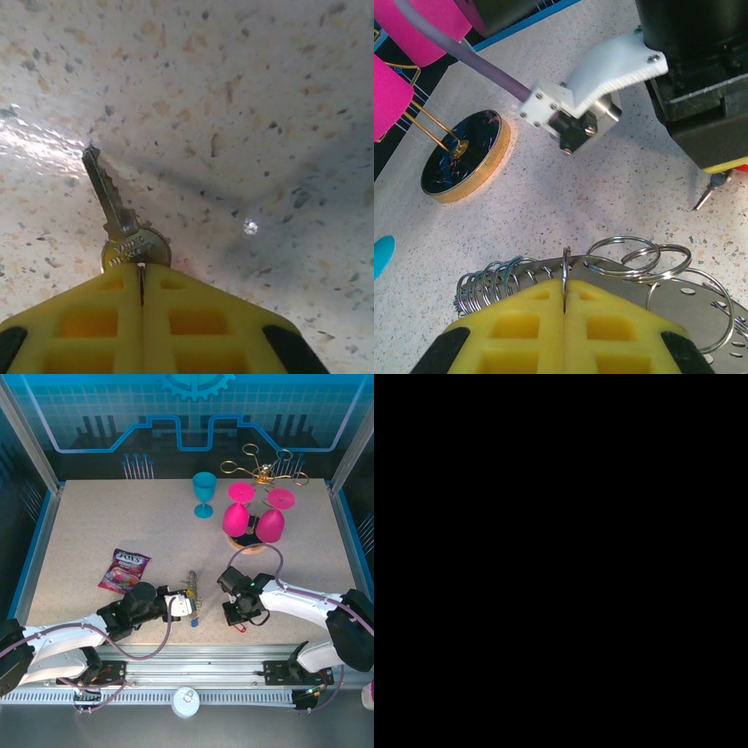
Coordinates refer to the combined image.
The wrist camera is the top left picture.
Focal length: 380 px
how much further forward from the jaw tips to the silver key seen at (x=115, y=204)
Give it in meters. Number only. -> 0.017
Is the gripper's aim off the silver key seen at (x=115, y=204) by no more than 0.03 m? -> Yes.
